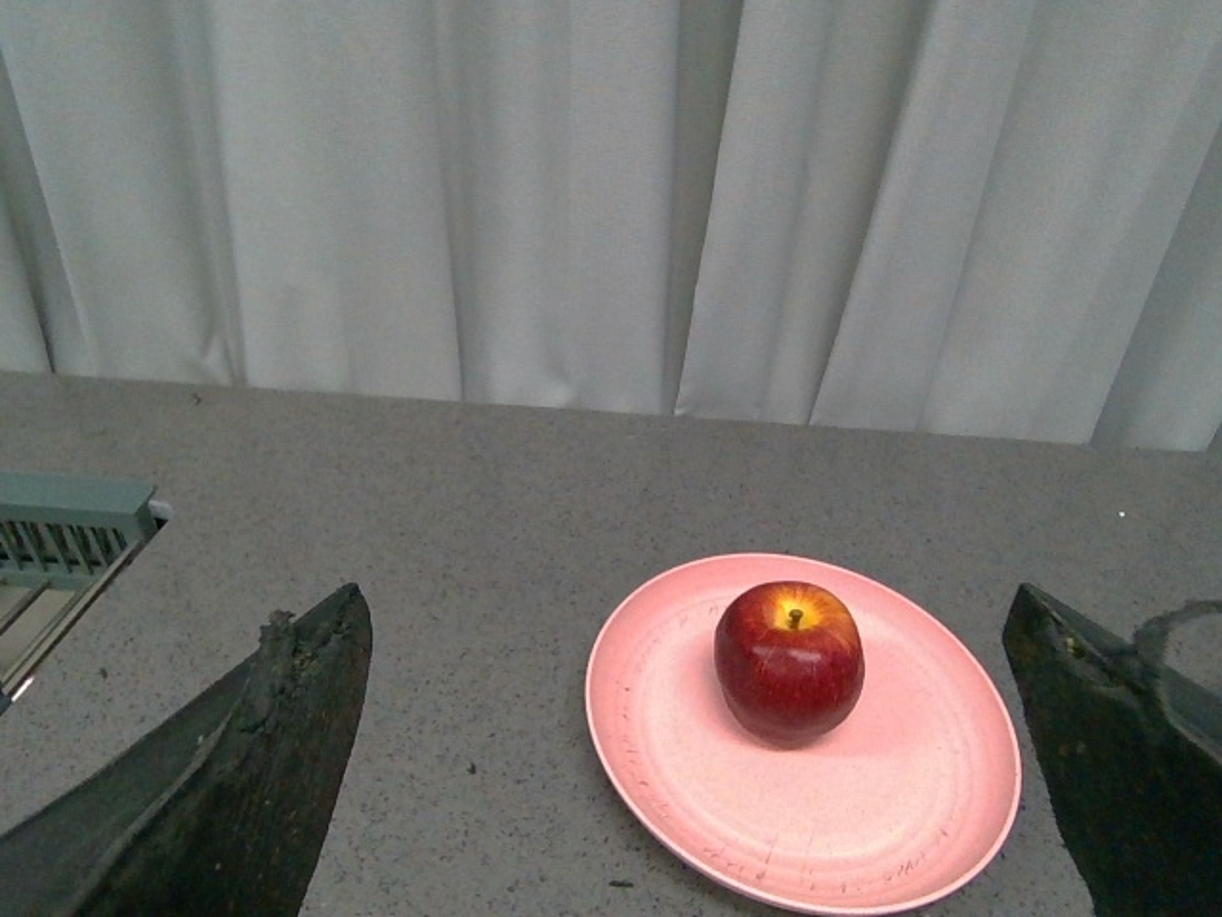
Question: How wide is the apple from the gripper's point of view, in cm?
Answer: 7.5 cm

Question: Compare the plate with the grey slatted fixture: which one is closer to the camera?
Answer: the plate

